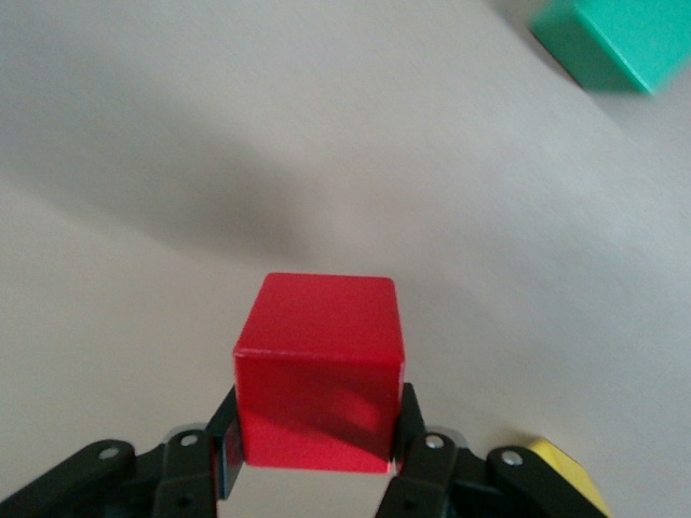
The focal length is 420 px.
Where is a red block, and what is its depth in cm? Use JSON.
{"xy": [315, 372], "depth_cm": 12.1}
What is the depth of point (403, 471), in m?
0.10
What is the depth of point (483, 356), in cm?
28.4
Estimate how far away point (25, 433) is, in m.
0.33
